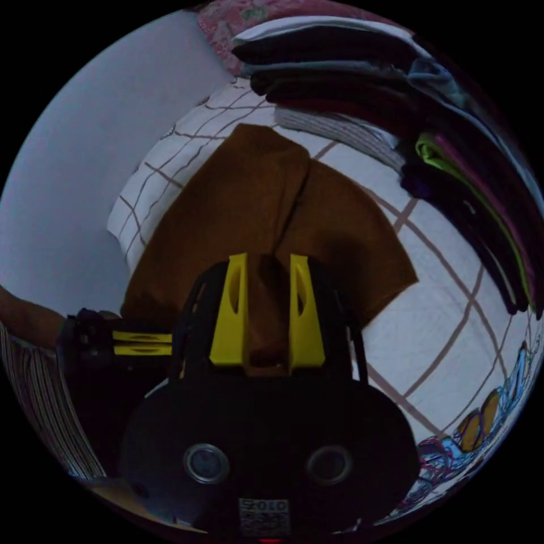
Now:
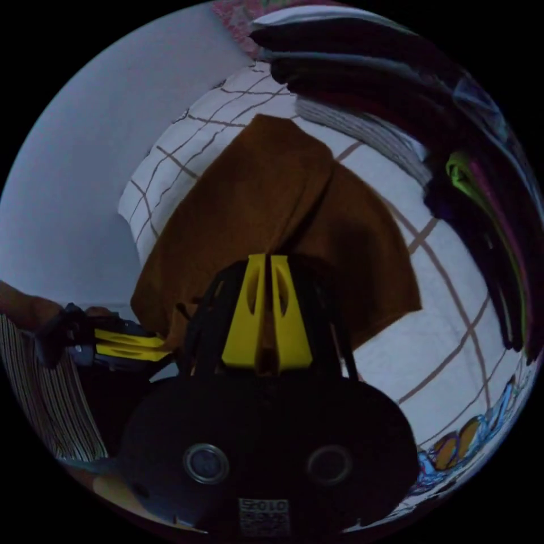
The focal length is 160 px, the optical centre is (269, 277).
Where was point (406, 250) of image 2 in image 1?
[392, 230]
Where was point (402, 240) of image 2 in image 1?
[387, 221]
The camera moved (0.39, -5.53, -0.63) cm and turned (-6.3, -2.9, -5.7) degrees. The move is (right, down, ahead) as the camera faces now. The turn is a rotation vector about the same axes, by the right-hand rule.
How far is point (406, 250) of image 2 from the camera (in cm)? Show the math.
In image 1: (392, 230)
Lens distortion: too large to triangulate
Depth ≈ 28.5 cm
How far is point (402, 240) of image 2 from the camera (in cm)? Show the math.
In image 1: (387, 221)
Lens distortion: too large to triangulate
Depth ≈ 29.0 cm
